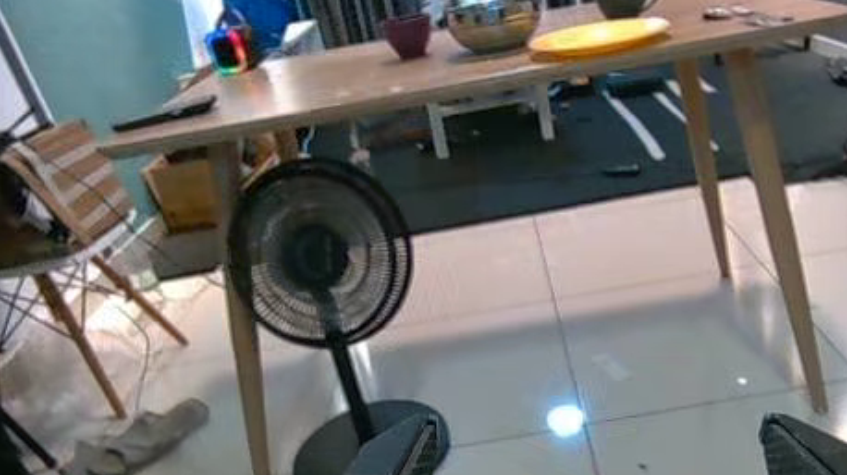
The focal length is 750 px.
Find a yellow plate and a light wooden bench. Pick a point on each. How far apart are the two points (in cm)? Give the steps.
Yellow plate: at (600, 37), depth ≈ 107.1 cm
Light wooden bench: at (479, 63), depth ≈ 113.7 cm
Gap in the image plane ≈ 17.6 cm
Depth gap = 113.7 - 107.1 = 6.6 cm
Straight-line distance = √(gap in the image plane² + depth gap²) = √(17.6² + 6.6²) = 18.8 cm
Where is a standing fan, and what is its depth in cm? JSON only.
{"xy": [320, 259], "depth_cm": 126.5}
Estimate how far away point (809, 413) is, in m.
1.390
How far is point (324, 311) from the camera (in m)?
1.268
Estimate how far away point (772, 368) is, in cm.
153.0
